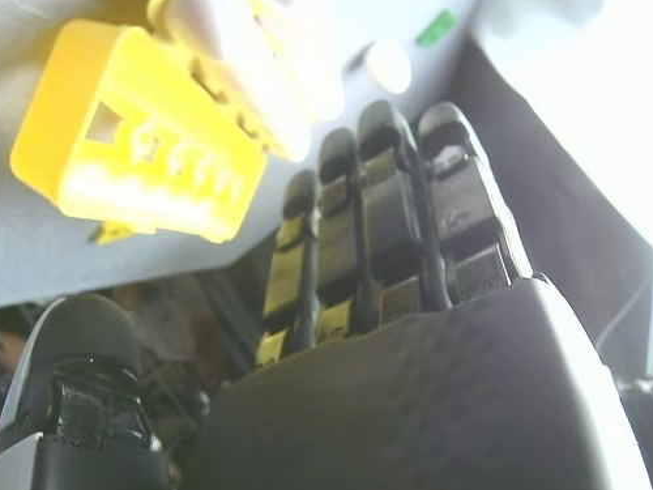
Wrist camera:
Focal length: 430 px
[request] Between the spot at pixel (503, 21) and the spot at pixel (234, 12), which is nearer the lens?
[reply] the spot at pixel (234, 12)
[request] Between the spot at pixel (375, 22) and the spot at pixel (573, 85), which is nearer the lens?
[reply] the spot at pixel (375, 22)
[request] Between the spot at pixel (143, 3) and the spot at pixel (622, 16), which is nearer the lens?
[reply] the spot at pixel (143, 3)
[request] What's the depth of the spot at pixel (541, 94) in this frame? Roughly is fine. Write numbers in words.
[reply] fifty-two centimetres
